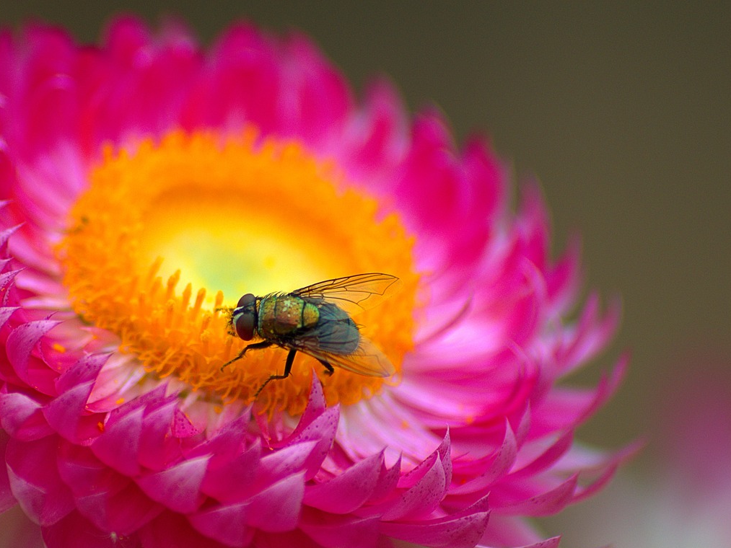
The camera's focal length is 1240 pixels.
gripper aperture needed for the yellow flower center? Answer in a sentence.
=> I'd say 21 mm.
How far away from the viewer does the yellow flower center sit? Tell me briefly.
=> Somewhere near 77 mm.
